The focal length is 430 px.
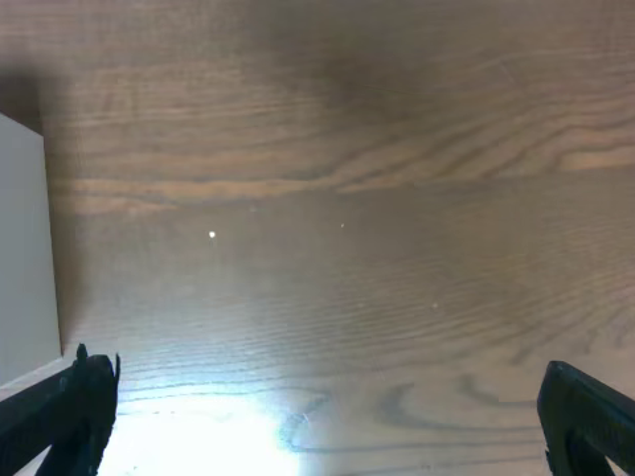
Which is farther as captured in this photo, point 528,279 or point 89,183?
point 528,279

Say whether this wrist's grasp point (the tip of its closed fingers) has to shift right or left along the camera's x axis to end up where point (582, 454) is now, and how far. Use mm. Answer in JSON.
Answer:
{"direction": "right", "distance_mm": 50}

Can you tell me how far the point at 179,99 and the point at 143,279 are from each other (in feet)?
0.526

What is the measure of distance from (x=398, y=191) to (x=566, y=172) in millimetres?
174

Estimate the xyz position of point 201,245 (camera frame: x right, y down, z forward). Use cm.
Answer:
(-10.1, 0.6, 37.6)

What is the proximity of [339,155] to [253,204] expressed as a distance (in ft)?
0.295

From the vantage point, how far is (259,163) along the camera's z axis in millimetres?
385

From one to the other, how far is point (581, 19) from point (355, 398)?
43.9cm

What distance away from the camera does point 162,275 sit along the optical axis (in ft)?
1.217

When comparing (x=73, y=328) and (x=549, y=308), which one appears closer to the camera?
(x=73, y=328)

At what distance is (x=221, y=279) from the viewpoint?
37.6 cm

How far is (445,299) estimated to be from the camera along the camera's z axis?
398 millimetres

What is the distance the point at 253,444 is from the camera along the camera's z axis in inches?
14.69

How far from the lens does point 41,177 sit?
355 mm

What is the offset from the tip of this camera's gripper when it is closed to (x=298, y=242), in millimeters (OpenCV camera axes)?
(-19, -30, 290)

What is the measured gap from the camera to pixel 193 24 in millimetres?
384

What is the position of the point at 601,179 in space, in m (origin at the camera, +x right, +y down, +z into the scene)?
(0.285, -0.059, 0.422)

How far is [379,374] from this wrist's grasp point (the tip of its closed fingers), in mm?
311

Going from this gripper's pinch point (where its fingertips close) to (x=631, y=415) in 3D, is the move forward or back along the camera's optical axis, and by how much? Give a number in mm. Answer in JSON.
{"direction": "back", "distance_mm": 27}

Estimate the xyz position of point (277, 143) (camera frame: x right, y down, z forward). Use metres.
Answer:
(-0.036, -0.085, 0.387)

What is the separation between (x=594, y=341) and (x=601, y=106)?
0.776 feet

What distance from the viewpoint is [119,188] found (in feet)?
1.215

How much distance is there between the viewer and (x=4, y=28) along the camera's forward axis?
1.200 feet

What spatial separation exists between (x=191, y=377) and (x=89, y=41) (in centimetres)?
30.4

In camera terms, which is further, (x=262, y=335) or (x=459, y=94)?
(x=459, y=94)
